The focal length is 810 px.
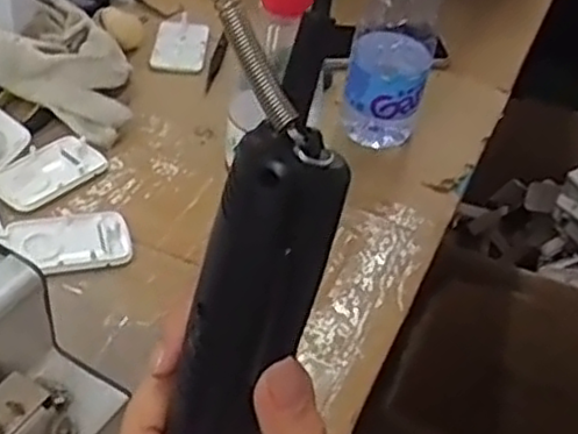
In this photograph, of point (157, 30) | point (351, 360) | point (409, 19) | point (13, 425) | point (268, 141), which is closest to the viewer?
point (268, 141)

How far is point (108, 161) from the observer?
2.350ft

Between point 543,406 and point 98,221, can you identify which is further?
point 543,406

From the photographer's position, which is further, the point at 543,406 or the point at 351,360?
the point at 543,406

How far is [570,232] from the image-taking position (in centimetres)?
153.7

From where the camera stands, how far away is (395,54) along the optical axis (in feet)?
2.475

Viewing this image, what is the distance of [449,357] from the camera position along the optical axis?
4.254 feet

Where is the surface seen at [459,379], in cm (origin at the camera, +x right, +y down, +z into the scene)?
(27.3, 26.2, 131.8)

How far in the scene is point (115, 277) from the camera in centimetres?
63.3

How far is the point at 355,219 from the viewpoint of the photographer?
27.72 inches

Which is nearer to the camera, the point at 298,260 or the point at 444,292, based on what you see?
the point at 298,260

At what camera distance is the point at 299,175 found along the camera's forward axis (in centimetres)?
25.2

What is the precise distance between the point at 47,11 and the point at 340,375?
0.507 m

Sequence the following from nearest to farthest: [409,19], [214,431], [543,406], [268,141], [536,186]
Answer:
[268,141]
[214,431]
[409,19]
[543,406]
[536,186]

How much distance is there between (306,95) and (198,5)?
0.736 metres

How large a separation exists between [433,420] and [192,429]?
1.141 meters

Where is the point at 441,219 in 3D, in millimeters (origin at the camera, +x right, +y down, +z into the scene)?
(133, 2, 726)

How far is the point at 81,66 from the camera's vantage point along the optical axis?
729mm

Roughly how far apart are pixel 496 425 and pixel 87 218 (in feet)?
2.988

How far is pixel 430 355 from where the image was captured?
1307 millimetres

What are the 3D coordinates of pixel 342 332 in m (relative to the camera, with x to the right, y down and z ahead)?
(0.039, 0.085, 0.599)

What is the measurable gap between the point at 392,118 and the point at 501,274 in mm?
508

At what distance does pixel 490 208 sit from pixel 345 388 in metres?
1.247
